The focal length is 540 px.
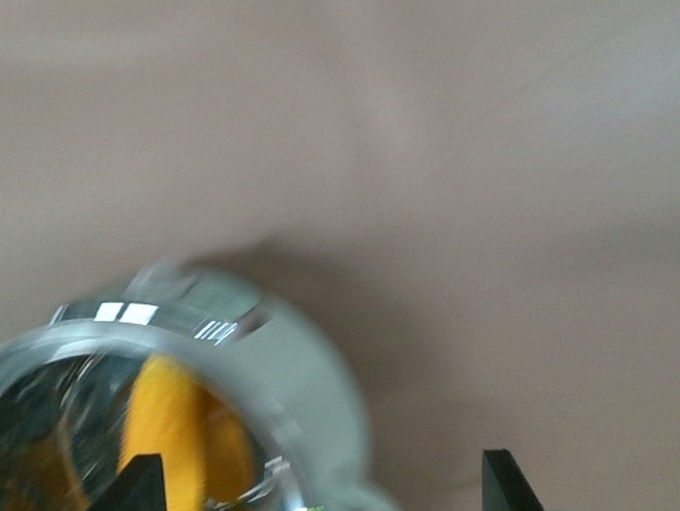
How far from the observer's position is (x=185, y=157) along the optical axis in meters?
0.393

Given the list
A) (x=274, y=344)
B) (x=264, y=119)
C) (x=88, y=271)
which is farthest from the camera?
(x=88, y=271)

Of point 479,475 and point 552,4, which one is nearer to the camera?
point 552,4

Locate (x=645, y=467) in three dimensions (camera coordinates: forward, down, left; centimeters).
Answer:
(36.3, 14.8, -21.3)

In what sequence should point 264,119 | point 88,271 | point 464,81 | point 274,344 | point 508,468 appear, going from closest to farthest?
1. point 508,468
2. point 274,344
3. point 464,81
4. point 264,119
5. point 88,271

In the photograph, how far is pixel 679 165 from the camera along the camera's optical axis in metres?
0.333

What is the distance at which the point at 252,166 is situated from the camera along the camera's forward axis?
386 mm

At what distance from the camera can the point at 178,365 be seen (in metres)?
0.287

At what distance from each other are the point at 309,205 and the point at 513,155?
14.2cm

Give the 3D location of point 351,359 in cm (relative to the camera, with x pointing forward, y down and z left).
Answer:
(39.3, 7.6, -0.8)

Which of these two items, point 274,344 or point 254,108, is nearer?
point 274,344

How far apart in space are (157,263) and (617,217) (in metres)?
0.325

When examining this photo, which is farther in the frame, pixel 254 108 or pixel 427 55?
pixel 254 108

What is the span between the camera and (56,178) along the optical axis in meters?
0.413

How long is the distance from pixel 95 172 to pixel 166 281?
0.125 metres

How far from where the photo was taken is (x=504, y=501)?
12.2 centimetres

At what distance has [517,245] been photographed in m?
0.360

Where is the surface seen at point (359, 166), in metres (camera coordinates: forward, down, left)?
(0.372, -0.061, -0.014)

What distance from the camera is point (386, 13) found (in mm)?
355

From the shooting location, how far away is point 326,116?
0.372m

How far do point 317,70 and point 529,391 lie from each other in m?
0.266

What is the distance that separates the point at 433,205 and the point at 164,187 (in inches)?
7.68

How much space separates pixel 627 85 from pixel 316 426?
0.282 m
